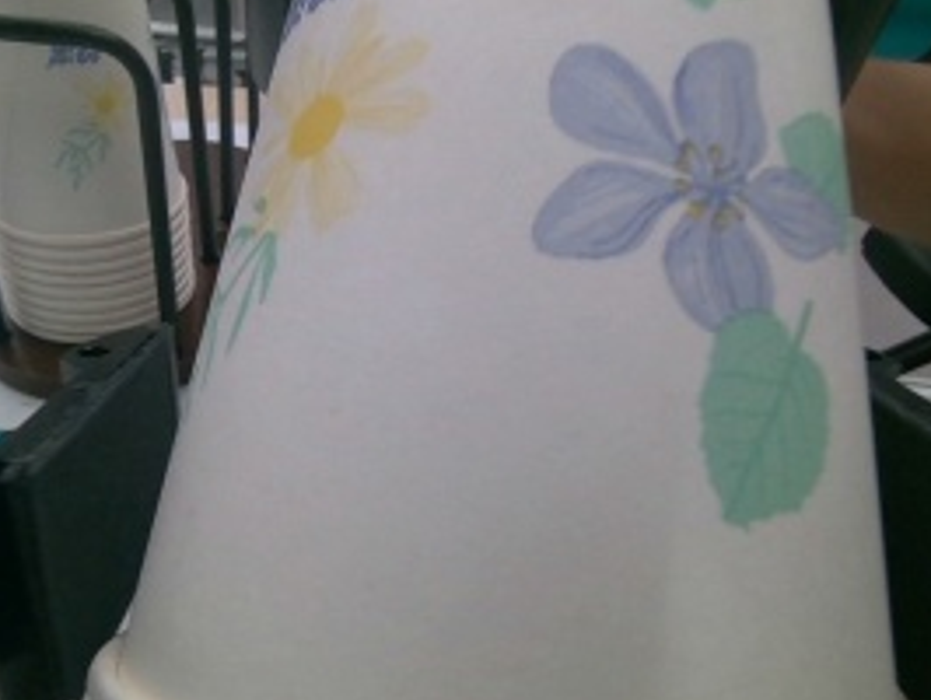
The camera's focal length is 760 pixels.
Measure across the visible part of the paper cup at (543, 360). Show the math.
Real size: about 5.0 cm
Endpoints: (201, 360), (862, 360)
Size in the image = 862 - 201 = 661 px
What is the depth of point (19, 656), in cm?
7.1
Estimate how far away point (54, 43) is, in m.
0.207
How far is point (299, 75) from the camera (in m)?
0.069
